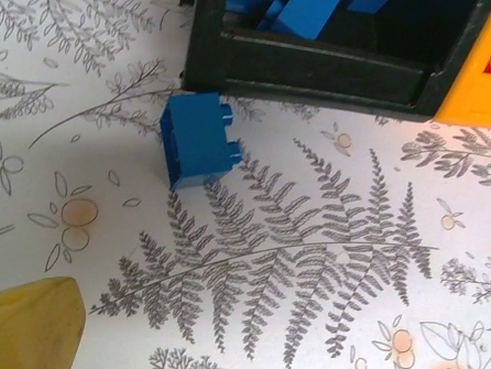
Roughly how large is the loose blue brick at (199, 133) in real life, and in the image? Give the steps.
Physical size ≈ 3.2 cm
Opposite edges: (192, 93), (207, 177)
Apparent size = √((207 - 192)² + (177 - 93)²) = 85 px
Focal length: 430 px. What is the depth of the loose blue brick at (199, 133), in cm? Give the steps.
Depth = focal length × physical size / apparent size = 430 × 3.2 / 85 = 16.2 cm
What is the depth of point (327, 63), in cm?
17.8
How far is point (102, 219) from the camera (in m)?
0.17
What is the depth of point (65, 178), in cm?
16.7
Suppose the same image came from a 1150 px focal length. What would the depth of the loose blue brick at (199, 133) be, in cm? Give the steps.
Depth = focal length × physical size / apparent size = 1150 × 3.2 / 85 = 43.3 cm
